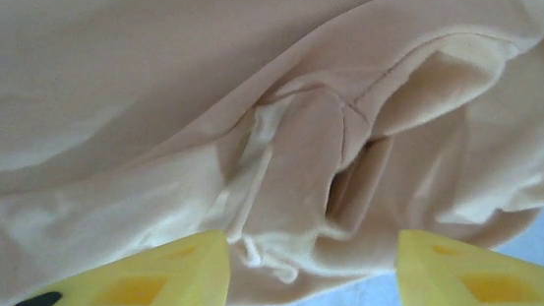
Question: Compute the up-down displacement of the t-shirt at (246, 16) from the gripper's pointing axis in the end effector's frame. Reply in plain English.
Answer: 3.5 cm up in the wrist view.

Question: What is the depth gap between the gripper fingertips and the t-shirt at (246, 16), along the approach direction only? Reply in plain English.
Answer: Still 9.3 cm.

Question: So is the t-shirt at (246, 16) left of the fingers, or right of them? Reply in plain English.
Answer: Pretty sure it's left.

